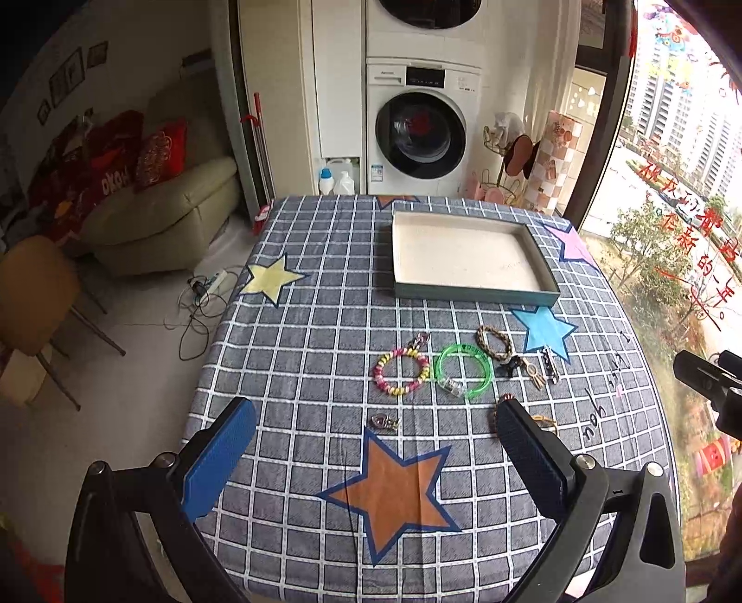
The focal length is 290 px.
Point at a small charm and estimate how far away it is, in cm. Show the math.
Location: (380, 421)
Opposite edges: (369, 418), (398, 426)
Span in the image = sqrt((398 - 369)^2 + (426 - 418)^2) = 30 px
True span: about 3.5 cm
Depth = focal length * true span / span in the image = 290 * 3.5 / 30 = 33.8 cm
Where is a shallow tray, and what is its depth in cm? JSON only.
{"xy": [459, 258], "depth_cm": 49.6}
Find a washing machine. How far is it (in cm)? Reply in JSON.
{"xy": [421, 118], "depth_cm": 114.4}
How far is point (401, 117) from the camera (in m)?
1.174
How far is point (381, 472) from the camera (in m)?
0.285
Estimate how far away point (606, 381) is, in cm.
34.0
